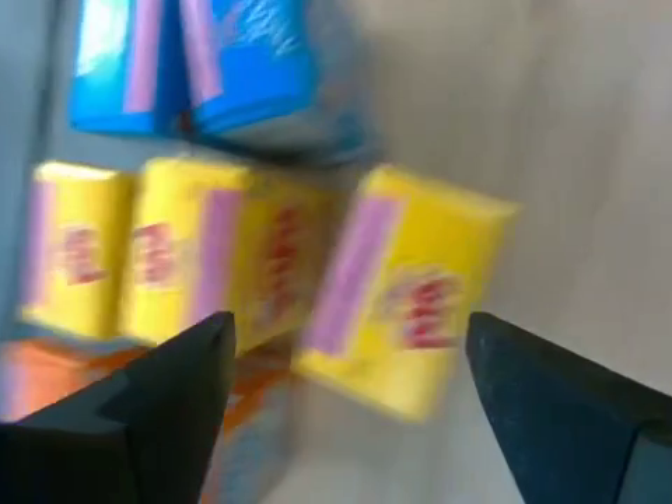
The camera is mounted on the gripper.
pixel <550, 206> observed depth:
27.3 cm
front-most of pixel <147, 59>, pixel <667, 184>:
pixel <147, 59>
estimated depth of pixel <160, 258>:
16.2 cm
range to pixel <66, 300>:
18.1 cm
direct distance pixel <459, 123>–pixel <160, 258>:
16.9 cm
3D dist pixel <66, 300> to pixel <667, 184>:
30.6 cm
depth at pixel <459, 123>:
24.4 cm
